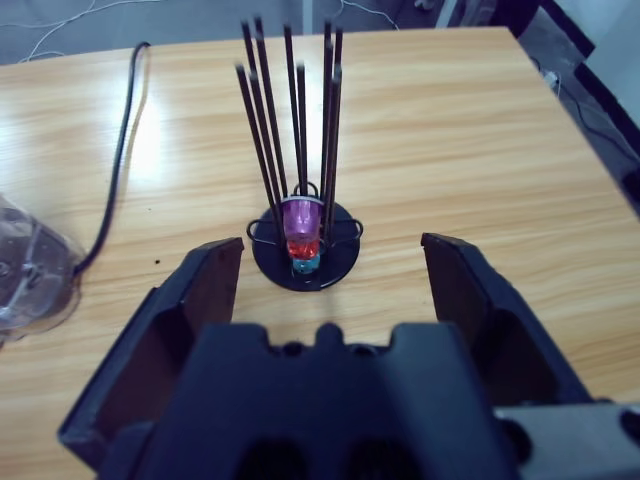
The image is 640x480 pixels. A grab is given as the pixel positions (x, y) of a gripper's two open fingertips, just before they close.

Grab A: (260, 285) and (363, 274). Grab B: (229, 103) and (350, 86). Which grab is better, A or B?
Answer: B

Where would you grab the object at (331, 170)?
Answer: [[227, 129], [357, 127]]

